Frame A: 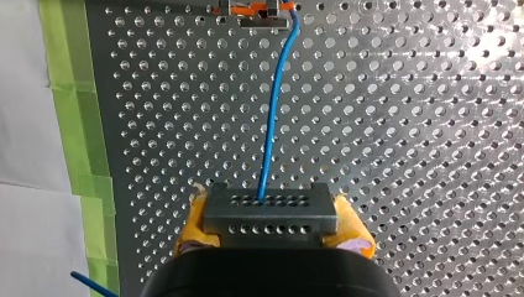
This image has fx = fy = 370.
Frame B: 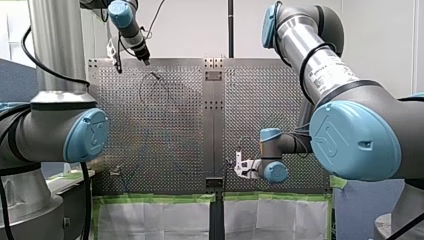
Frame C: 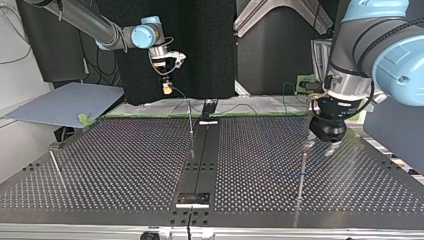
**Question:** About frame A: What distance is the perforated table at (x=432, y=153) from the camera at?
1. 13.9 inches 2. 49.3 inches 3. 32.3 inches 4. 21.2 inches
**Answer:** 1

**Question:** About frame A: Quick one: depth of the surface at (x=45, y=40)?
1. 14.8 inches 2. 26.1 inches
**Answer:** 1

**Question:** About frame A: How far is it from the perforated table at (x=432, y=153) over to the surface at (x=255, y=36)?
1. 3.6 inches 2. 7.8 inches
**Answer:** 2

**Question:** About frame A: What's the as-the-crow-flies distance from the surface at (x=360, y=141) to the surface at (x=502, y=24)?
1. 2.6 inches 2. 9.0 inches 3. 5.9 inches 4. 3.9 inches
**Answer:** 3

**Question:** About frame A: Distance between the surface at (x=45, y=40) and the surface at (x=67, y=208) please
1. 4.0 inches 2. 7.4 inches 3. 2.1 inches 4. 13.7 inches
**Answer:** 2

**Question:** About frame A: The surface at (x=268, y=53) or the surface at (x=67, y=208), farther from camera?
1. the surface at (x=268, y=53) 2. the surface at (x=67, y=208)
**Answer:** 2

